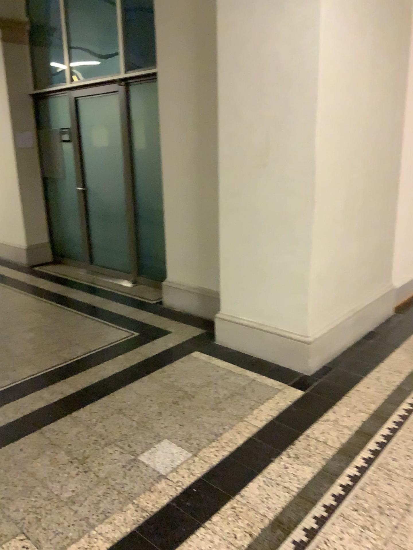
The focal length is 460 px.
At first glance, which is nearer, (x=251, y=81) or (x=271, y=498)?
(x=271, y=498)

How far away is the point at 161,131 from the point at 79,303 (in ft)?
6.05

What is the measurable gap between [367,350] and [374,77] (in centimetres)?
192

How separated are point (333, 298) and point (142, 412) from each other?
1.48m

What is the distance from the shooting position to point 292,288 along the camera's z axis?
10.1 ft

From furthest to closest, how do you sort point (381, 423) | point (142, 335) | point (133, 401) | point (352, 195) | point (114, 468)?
point (142, 335) > point (352, 195) > point (133, 401) > point (381, 423) > point (114, 468)

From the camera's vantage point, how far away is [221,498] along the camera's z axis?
201 cm

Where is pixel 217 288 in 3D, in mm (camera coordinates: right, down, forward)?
(101, 166, 4016)

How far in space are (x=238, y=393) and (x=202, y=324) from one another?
1182 millimetres

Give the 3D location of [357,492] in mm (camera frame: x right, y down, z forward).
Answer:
(669, 986, 2033)

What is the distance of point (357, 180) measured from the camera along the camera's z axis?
3.15 meters

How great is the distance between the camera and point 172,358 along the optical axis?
334cm

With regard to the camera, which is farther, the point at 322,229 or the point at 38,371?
the point at 38,371

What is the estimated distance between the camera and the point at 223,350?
3461 mm

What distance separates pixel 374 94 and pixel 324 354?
1815 millimetres

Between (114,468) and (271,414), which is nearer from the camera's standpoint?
(114,468)

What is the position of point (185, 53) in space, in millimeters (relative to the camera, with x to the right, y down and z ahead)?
(-167, -1742, 3721)

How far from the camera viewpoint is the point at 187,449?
7.63 ft

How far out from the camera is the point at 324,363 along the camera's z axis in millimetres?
3170

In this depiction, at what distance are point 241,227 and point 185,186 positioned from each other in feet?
3.16

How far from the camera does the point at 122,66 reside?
4.87 metres

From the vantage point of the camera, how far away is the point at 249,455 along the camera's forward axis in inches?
89.5

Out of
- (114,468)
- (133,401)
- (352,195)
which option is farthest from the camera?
(352,195)
